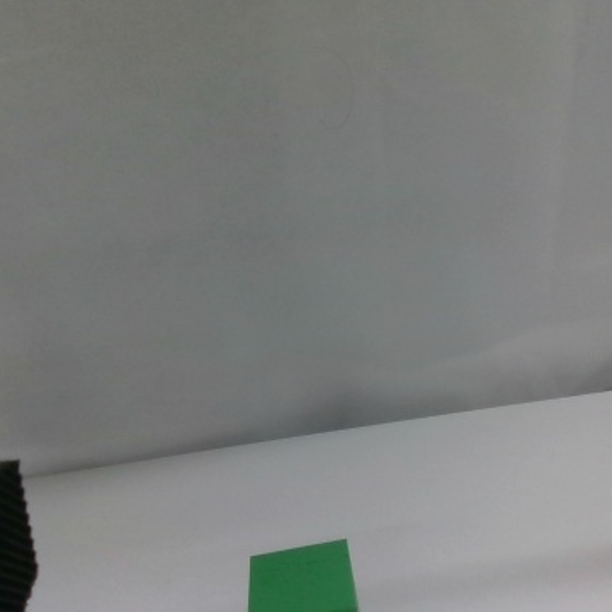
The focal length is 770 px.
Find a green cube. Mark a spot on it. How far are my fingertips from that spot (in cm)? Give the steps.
Where the fingertips would meet: pixel (358, 517), depth ≈ 11.9 cm
Green cube: pixel (300, 577), depth ≈ 38.4 cm
Ahead = object depth - fingertip depth = 38.4 - 11.9 = 26.5 cm
Right of the fingertips ≈ -1.3 cm
Down from the fingertips ≈ 10.1 cm
Distance = √(ahead² + right² + down²) = √(26.5² + (-1.3)² + 10.1²) = 28.4 cm
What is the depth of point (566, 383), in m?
0.65
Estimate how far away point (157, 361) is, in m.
0.60
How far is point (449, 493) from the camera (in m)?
0.51
